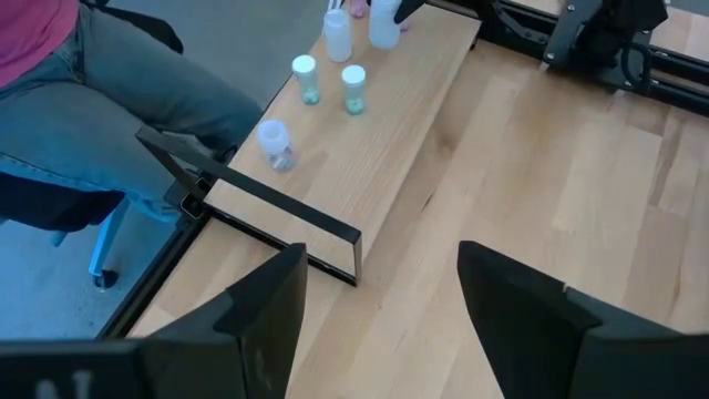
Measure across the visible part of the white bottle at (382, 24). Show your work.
True size ≈ 3.0 cm
Endpoints: (369, 24), (397, 24)
Size in pixels = 397 − 369 = 28 px
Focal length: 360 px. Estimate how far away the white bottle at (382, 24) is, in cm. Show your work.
Distance = focal length × true size ÷ size in pixels = 360 × 3.0 ÷ 28 = 38.6 cm
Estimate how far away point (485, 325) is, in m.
0.091
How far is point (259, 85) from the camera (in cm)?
158.1
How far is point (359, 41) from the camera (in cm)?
49.7
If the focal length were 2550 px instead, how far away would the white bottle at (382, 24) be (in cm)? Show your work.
Distance = focal length × true size ÷ size in pixels = 2550 × 3.0 ÷ 28 = 273.2 cm
